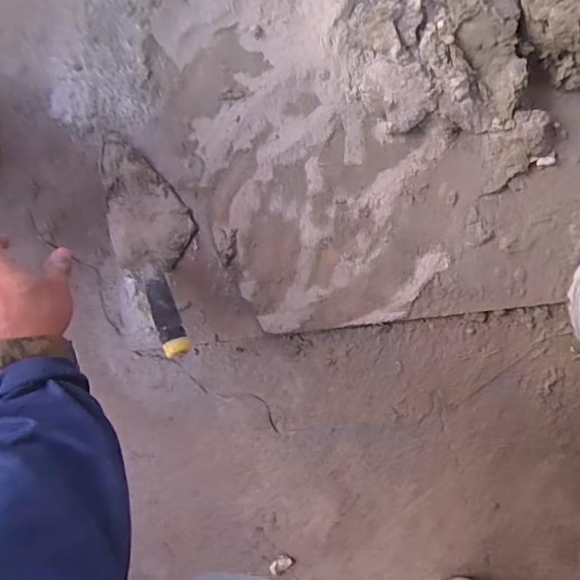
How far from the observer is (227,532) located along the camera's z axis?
0.57m

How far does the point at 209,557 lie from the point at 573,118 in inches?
26.96

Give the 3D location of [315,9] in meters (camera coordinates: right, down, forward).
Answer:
(0.032, -0.329, 0.537)

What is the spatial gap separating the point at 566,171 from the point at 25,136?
0.74m

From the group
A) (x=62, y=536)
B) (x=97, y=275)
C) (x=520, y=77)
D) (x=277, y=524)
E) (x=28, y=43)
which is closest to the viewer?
(x=62, y=536)

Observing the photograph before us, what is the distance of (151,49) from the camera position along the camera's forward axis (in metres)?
0.62

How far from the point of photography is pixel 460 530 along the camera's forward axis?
20.24 inches

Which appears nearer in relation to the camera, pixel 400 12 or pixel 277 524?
pixel 400 12

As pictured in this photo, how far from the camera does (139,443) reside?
0.59 metres

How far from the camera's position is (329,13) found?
1.696 ft

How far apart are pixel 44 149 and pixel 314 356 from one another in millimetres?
494

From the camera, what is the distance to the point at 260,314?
1.864 feet

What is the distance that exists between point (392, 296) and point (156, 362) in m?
0.32

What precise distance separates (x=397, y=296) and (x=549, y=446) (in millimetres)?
250

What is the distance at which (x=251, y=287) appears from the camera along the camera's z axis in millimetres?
576

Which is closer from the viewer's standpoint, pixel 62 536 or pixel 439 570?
pixel 62 536

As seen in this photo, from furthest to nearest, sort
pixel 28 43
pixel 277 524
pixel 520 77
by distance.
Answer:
pixel 28 43
pixel 277 524
pixel 520 77

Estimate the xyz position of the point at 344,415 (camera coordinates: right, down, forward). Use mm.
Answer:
(69, 156, 548)

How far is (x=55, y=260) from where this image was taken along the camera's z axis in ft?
1.51

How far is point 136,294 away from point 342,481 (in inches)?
14.08

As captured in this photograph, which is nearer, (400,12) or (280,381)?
(400,12)

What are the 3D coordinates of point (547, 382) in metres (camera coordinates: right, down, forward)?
(0.305, 0.109, 0.507)

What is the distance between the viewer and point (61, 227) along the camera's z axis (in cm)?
66.6
